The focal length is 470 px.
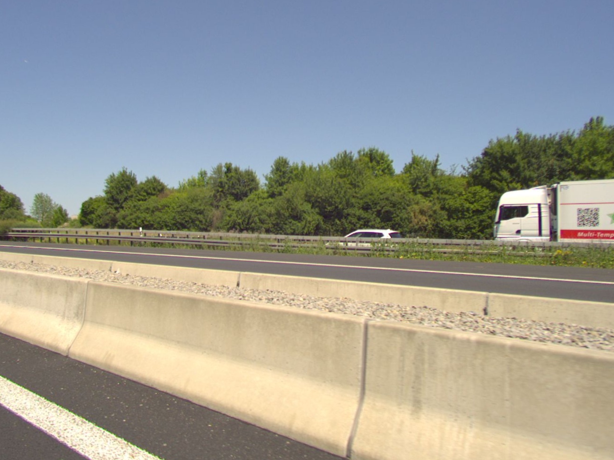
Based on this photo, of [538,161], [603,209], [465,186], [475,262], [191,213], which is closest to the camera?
[475,262]

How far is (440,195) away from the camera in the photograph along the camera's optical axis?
1977 inches

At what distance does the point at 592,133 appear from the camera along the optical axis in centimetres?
4831

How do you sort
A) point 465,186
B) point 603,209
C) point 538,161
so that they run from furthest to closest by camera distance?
point 465,186
point 538,161
point 603,209

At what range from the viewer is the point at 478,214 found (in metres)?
48.2

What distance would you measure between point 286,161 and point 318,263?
147 ft

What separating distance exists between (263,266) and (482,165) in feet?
129

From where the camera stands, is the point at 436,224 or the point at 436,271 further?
the point at 436,224

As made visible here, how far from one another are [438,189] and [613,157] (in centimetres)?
1493

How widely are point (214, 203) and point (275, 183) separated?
9032 mm

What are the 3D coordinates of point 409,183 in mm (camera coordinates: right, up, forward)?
(11412, 5188, 54702)

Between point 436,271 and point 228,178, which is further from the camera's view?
point 228,178

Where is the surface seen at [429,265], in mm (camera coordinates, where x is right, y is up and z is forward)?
(4086, -1136, 16593)

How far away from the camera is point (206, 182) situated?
7816 centimetres

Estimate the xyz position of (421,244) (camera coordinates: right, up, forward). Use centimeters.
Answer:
(479, -61, 2075)

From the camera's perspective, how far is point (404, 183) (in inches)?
2206

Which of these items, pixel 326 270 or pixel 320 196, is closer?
pixel 326 270

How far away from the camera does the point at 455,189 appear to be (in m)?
50.9

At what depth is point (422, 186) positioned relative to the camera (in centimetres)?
5423

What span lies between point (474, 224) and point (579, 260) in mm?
31264

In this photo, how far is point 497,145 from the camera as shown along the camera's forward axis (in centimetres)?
4993

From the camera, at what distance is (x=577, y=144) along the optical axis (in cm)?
4705

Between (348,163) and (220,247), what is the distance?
3391cm
